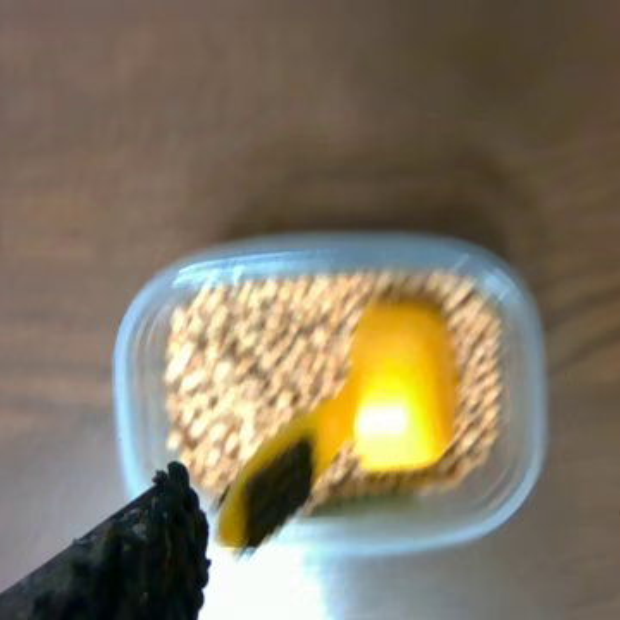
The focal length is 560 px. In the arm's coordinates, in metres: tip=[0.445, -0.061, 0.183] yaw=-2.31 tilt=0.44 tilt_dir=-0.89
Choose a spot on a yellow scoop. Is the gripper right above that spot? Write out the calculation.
Yellow scoop: at (390, 412)
Spot straight below the gripper: (373, 402)
Offset right in the image ≈ 0.006 m
Offset up in the image ≈ -0.003 m
Image right, in the arm's axes = (cos(yaw), sin(yaw)) = (cos(-2.31), sin(-2.31)) = (-0.674, -0.739)
Image up, in the arm's axes = (-sin(yaw), cos(yaw)) = (0.739, -0.674)
Move = offset right × image right + offset up × image up = 0.006 × (-0.674, -0.739) + (-0.003) × (0.739, -0.674) = (-0.006, -0.002) m
Target = tip + move = (0.445, -0.061) + (-0.006, -0.002) = (0.439, -0.063) m
Distance to move = √((-0.006)² + (-0.002)²) = 0.006 m
Lined up (within 0.02 m)? 0.006 < 0.02, so yes
